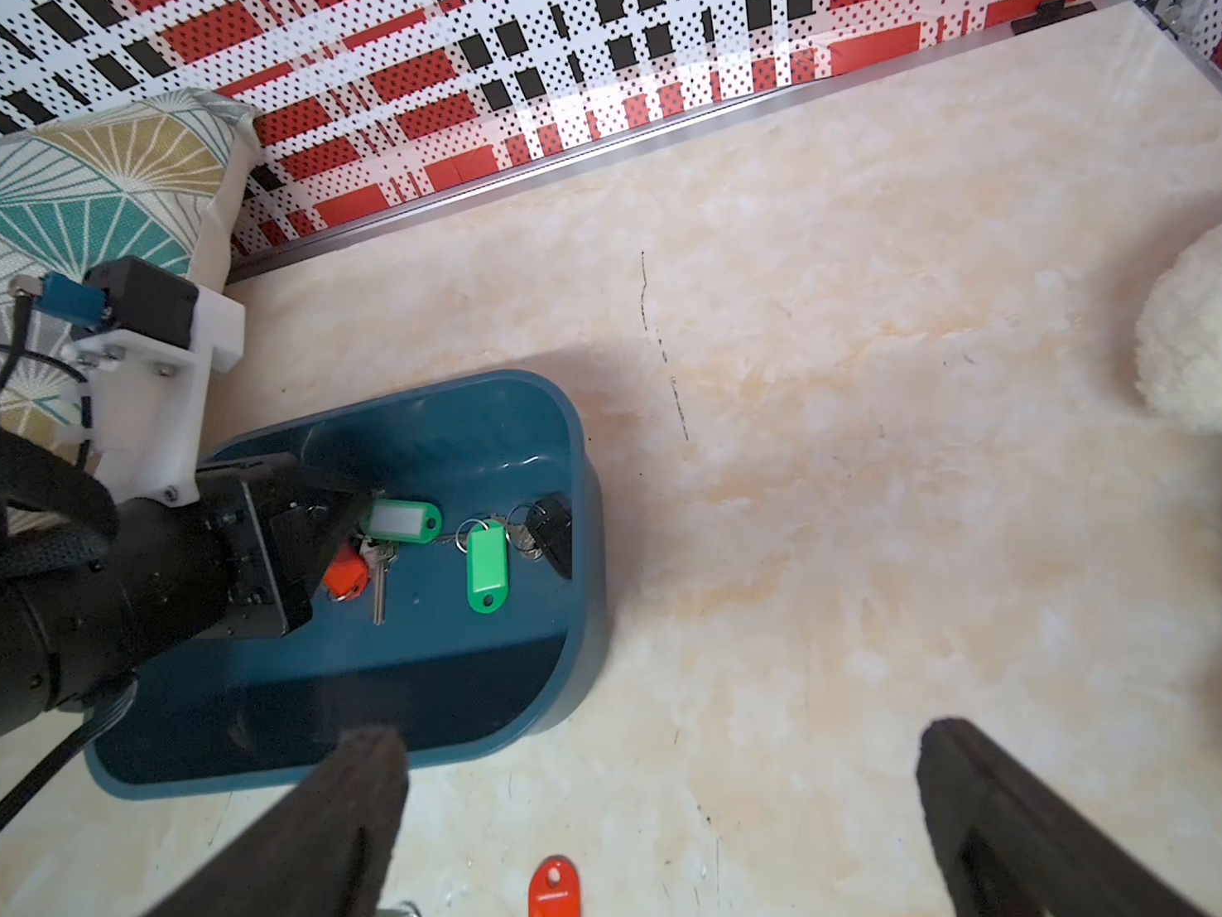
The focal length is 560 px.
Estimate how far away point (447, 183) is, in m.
0.521
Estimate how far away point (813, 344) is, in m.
0.326
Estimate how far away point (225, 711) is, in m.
0.305
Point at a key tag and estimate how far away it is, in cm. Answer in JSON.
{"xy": [488, 540], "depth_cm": 31.1}
